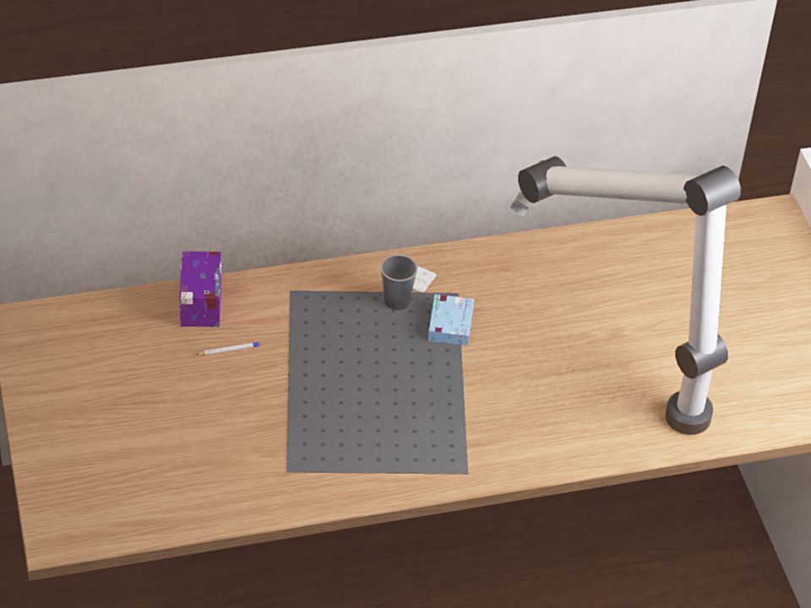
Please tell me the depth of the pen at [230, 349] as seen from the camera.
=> 3.79 m
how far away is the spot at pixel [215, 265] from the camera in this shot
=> 3.84 m
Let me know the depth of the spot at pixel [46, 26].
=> 5.56 m
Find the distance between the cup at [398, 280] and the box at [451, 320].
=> 0.12 m
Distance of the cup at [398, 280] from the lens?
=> 3.82 m
